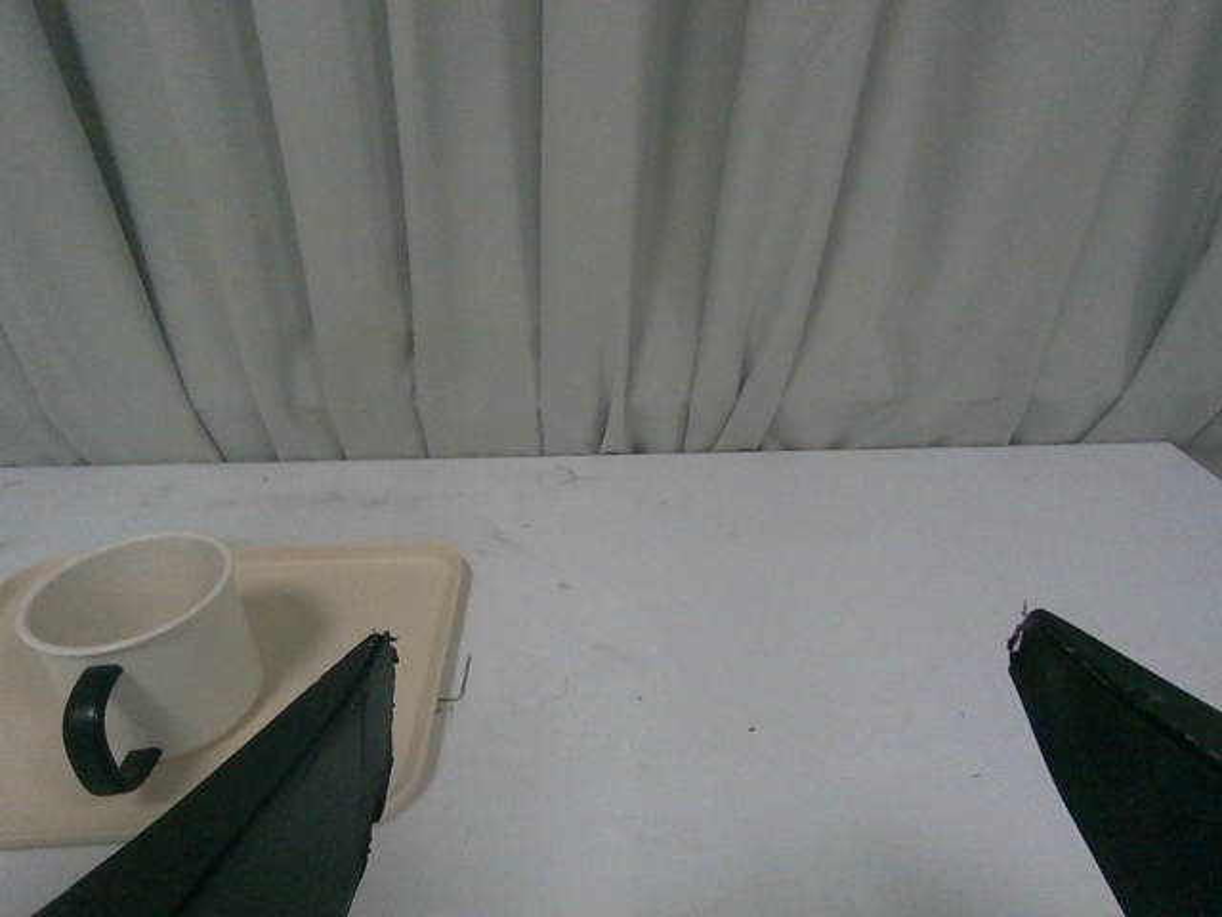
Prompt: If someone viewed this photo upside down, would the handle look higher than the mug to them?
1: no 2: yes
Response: 2

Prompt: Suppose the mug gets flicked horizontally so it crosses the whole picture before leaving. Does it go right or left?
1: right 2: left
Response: 1

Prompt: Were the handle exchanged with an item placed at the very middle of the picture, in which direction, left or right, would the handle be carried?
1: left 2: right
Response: 2

